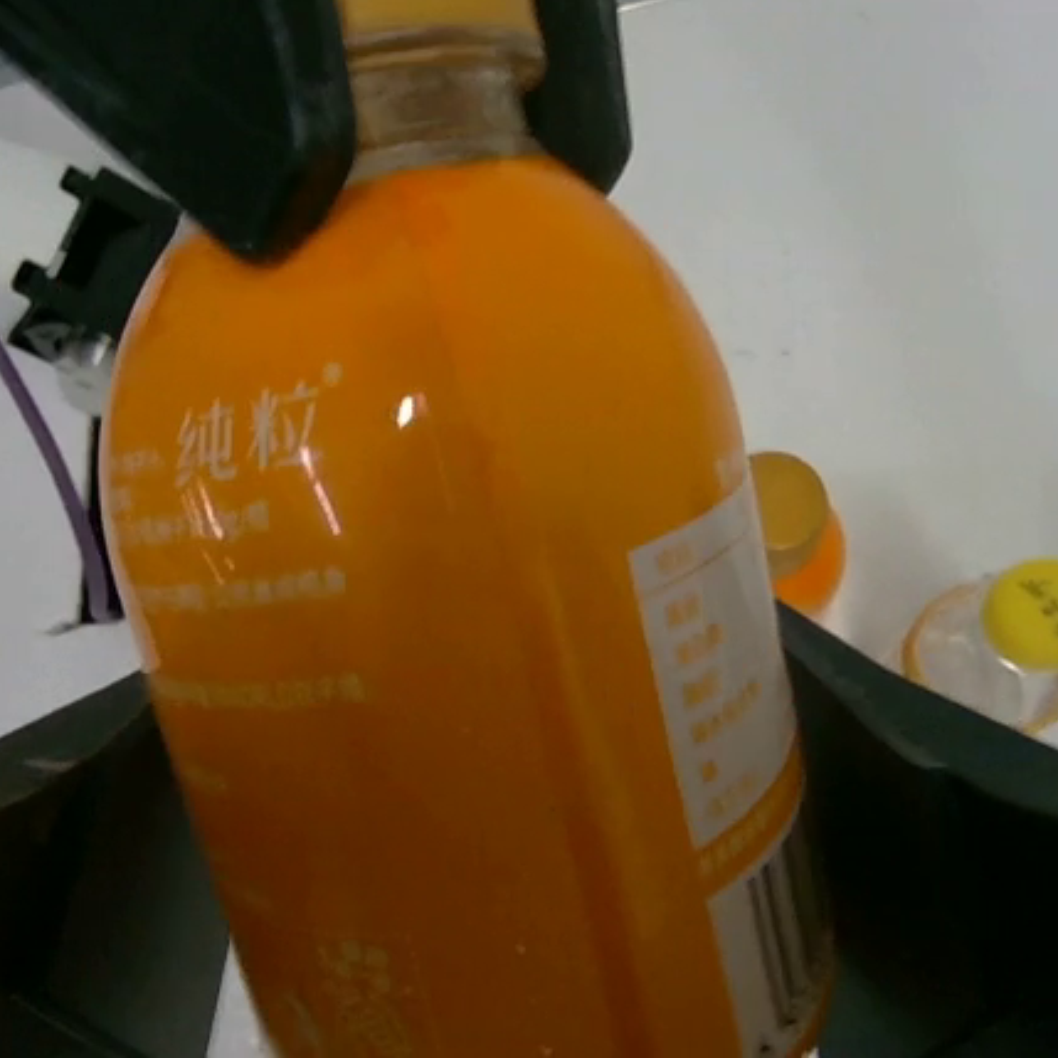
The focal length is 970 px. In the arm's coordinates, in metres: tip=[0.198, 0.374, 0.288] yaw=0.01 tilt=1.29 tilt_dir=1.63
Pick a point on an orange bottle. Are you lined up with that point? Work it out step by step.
Orange bottle: pixel (457, 615)
Where the gripper would land if lowered vertically: (504, 625)
Gap right in the image ≈ 0.011 m (measured in the arm's xy plane; from this camera angle, the point appears left of the landing spot)
Gap up in the image ≈ -0.023 m
Image right, in the arm's axes = (cos(yaw), sin(yaw)) = (cos(0.01), sin(0.01)) = (1.000, 0.010)
Image up, in the arm's axes = (-sin(yaw), cos(yaw)) = (-0.010, 1.000)
Move = gap right × image right + gap up × image up = 0.011 × (1.000, 0.010) + (-0.023) × (-0.010, 1.000) = (0.011, -0.023) m
Goal = tip + move = (0.198, 0.374) + (0.011, -0.023) = (0.209, 0.351) m
Length of the move = √(0.011² + (-0.023)²) = 0.025 m
Lined up (within 0.02 m)? 0.025 ≥ 0.02, so no
